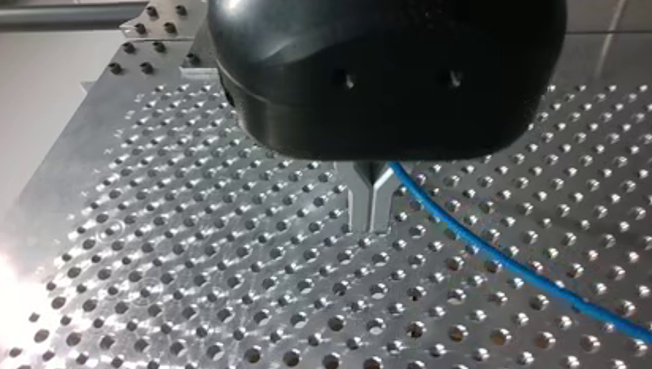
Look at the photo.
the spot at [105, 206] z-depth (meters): 0.321
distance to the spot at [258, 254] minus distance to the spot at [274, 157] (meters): -0.050
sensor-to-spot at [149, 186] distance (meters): 0.328
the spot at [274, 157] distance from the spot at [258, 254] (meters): 0.078
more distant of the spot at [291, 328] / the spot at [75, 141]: spot at [75, 141]
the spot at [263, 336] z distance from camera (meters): 0.248
